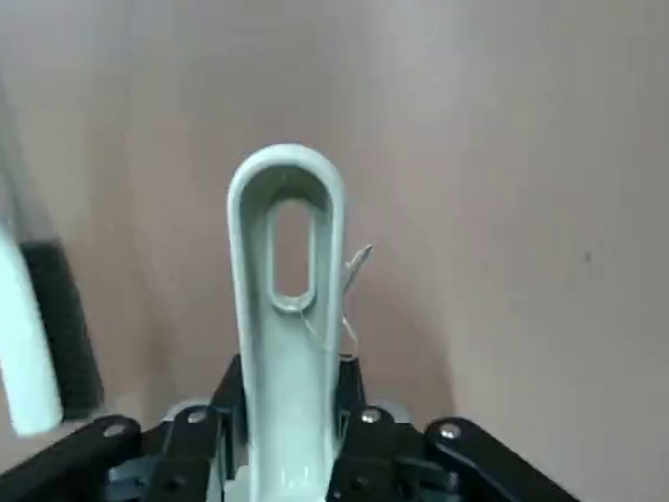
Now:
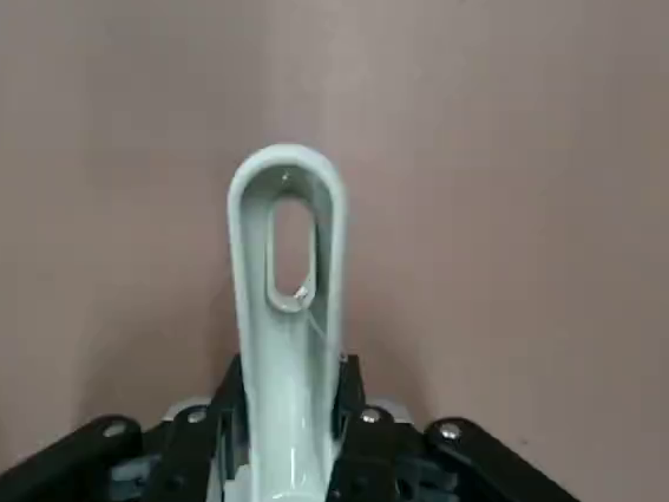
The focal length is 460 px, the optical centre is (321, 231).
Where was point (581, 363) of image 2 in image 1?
[616, 187]
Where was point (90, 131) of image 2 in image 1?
[179, 53]
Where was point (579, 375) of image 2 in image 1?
[617, 198]
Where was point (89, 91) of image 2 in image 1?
[175, 25]
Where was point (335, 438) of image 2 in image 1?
moved
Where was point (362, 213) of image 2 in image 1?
[389, 80]
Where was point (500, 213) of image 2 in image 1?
[515, 60]
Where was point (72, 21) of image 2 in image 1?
out of view
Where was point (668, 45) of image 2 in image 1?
out of view
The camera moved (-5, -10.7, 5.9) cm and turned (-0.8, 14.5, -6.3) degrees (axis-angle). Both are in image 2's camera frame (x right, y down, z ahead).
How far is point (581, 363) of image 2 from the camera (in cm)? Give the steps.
Match in image 1: (616, 187)
Lens distortion: small
With the camera's turn undone = (616, 187) rotated by (0.8, -14.5, 6.3) degrees = (475, 209)
Shift in y = 209 - 363 = -154 px
Pixels from centre = 209 - 231 = -22 px
Depth = (focal length * move down - pixels from centre * move ahead) / shift = (460 * (-10.7) - (-22) * 5.9) / (-154) = (-4922 - (-129.8)) / (-154) = -4792.2 / (-154) = 31.1 cm
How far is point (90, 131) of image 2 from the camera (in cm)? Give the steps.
Match in image 1: (179, 53)
Lens distortion: small
With the camera's turn undone = (179, 53) rotated by (0.8, -14.5, 6.3) degrees = (61, 1)
Shift in y = 1 - 131 = -130 px
Pixels from centre = 1 - 231 = -230 px
Depth = (focal length * move down - pixels from centre * move ahead) / shift = (460 * (-10.7) - (-230) * 5.9) / (-130) = (-4922 - (-1357)) / (-130) = -3565 / (-130) = 27.4 cm
